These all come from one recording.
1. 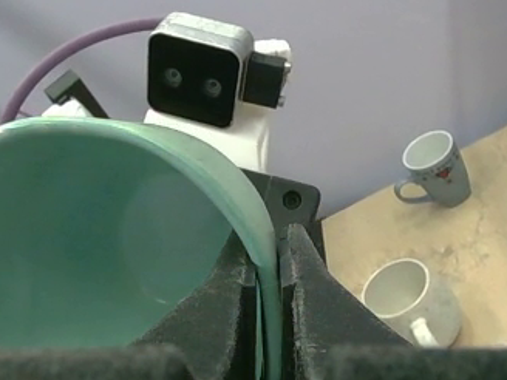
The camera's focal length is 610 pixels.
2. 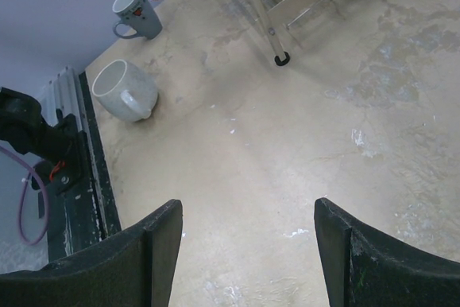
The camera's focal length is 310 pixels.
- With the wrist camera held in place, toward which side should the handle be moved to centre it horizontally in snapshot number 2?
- right
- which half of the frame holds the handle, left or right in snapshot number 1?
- right
